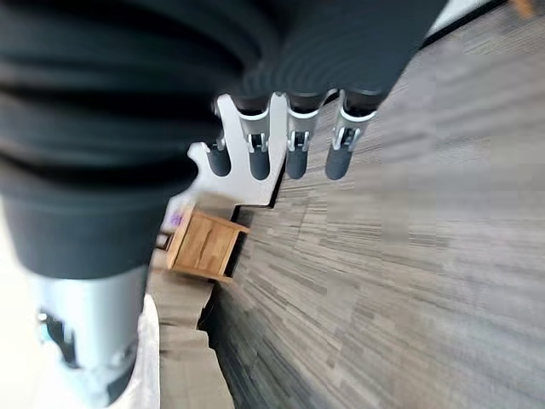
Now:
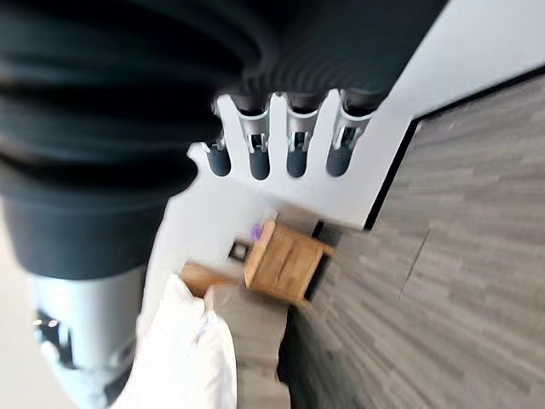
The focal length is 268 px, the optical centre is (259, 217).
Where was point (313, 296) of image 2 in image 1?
[234, 271]
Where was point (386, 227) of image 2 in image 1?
[283, 202]
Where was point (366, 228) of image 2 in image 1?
[270, 206]
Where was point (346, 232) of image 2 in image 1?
[256, 212]
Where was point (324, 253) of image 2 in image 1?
[240, 232]
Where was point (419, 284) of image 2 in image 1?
[303, 239]
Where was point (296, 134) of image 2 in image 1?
on the gripper
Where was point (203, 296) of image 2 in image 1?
hidden
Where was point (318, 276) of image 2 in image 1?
[237, 253]
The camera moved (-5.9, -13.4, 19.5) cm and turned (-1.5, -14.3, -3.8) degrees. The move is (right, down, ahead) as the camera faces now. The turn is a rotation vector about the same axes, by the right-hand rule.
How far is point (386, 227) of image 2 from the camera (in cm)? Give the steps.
In image 1: (283, 202)
Lens distortion: small
Without the rotation = (283, 202) rotated by (1.5, 14.3, 3.8) degrees = (355, 198)
Parallax in x = 355 − 386 = -31 px
Pixels from centre = 355 − 259 = 96 px
Depth = (focal length × move right − pixels from centre × move ahead) / parallax = (268 × (-5.9) − 96 × 19.5) / (-31) = (-1581.2 − 1872) / (-31) = -3453.2 / (-31) = 111.4 cm
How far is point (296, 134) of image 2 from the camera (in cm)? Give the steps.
In image 1: it moves with the camera, so can't triangulate
Estimated depth ≈ 16.6 cm
